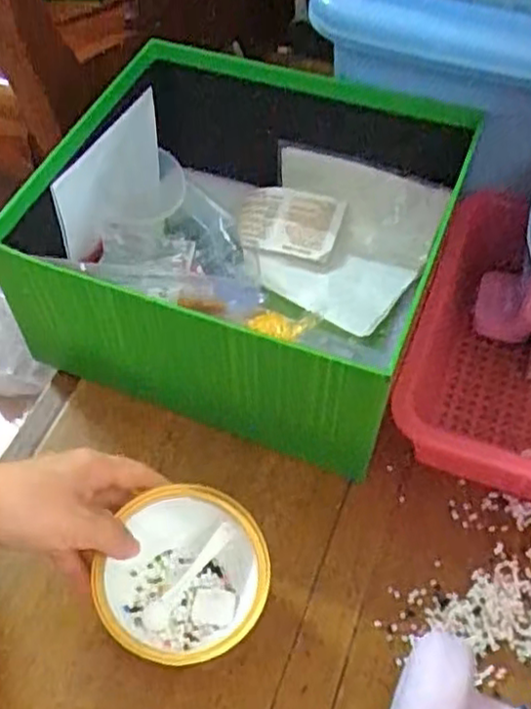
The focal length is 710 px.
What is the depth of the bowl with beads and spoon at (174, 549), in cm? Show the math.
Edge pixels: (180, 483), (180, 667)
Physical span across the line of sight ≈ 11.1 cm
Span in the image = 667 − 483 = 184 px
Distance = focal length × physical span ÷ span in the image = 710 × 11.1 ÷ 184 = 42.8 cm
